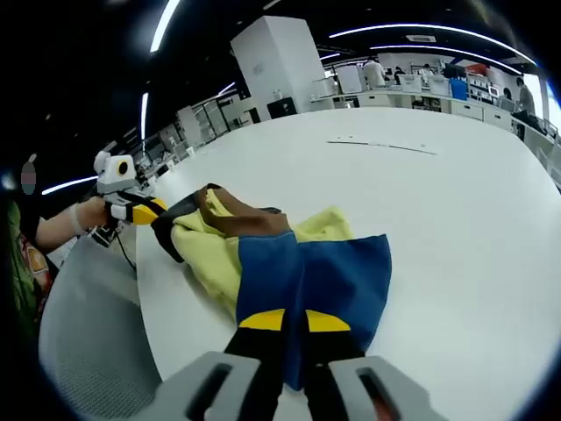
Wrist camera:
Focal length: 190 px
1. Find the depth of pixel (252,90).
Pixel (252,90) sits about 261.4 centimeters away.
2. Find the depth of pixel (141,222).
Pixel (141,222) sits about 20.7 centimeters away.
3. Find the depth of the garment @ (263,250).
The garment @ (263,250) sits about 12.0 centimeters away.
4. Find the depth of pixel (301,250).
Pixel (301,250) sits about 12.2 centimeters away.
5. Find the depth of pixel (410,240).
Pixel (410,240) sits about 16.5 centimeters away.
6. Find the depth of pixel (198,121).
Pixel (198,121) sits about 461.0 centimeters away.
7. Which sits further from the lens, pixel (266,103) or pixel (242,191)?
It would be pixel (266,103).
